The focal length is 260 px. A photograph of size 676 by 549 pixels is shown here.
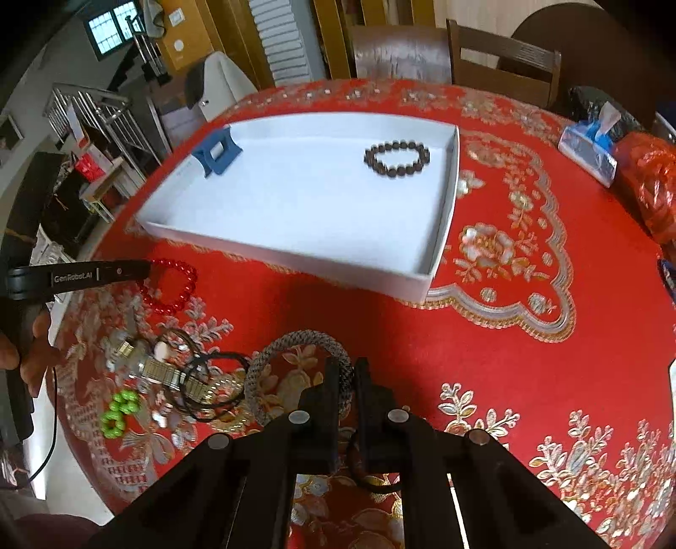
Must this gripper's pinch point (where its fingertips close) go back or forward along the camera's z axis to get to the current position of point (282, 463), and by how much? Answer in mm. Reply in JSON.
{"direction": "back", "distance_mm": 76}

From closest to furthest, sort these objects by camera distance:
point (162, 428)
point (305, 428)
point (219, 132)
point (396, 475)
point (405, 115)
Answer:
point (305, 428) < point (396, 475) < point (162, 428) < point (219, 132) < point (405, 115)

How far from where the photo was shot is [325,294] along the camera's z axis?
7.20 inches

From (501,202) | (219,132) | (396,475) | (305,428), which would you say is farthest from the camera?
(219,132)

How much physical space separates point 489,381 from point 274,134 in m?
0.38

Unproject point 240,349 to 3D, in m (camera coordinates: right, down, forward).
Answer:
(-0.071, 0.036, 0.173)

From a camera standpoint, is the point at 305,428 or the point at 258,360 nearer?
the point at 305,428

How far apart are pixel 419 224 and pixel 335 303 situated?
0.307 feet

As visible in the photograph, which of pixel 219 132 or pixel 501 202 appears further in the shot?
pixel 219 132

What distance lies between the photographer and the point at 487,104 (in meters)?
0.32

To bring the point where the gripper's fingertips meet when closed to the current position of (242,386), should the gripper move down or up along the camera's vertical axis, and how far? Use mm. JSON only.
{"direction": "down", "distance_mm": 22}

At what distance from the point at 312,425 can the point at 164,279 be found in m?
0.23

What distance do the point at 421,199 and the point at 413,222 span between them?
30 millimetres

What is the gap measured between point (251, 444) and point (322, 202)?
0.682 ft

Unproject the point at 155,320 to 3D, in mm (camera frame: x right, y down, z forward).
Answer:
(-173, 19, 199)

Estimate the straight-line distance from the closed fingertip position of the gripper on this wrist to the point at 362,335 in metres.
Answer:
0.04

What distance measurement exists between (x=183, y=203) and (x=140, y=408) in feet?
0.81

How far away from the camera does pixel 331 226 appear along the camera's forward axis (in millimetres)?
209

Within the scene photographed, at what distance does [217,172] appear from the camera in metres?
0.28

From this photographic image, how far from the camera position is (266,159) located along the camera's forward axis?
0.925 feet

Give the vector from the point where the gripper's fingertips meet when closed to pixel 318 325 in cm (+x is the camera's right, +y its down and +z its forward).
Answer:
(-1.6, -1.9, 4.3)

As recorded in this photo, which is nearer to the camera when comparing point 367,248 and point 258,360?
point 258,360

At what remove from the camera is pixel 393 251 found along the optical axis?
188mm

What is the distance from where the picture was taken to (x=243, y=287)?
19.8 centimetres

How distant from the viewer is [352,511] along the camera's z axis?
11.4cm

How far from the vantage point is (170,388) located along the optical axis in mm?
166

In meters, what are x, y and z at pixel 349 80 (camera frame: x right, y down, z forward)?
(0.020, -0.490, 0.430)
